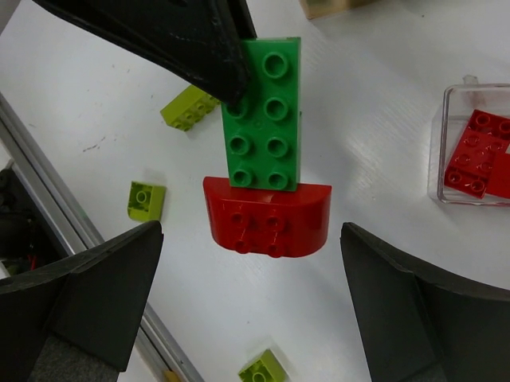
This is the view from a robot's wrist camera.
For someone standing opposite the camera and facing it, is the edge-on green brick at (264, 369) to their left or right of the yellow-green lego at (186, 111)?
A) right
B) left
B
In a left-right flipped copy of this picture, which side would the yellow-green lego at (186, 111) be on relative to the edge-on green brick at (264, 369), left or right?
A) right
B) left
A
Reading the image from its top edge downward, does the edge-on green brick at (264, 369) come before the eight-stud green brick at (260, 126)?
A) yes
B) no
B
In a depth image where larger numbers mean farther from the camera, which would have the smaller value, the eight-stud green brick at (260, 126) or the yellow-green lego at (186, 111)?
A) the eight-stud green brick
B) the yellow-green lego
A
